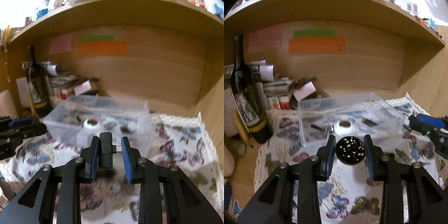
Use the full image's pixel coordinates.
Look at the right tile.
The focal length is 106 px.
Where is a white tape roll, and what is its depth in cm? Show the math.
Location: (344, 126)
Edge pixels: (334, 128), (357, 128)
Span in pixels = 357 − 334 = 23 px
Real span ≈ 6.0 cm
Distance = focal length × real span ÷ span in pixels = 106 × 6.0 ÷ 23 = 27.7 cm
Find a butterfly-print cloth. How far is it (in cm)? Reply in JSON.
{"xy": [343, 176], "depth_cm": 18.9}
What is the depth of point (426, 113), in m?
0.372
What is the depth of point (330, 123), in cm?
32.5
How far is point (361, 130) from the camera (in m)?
0.280
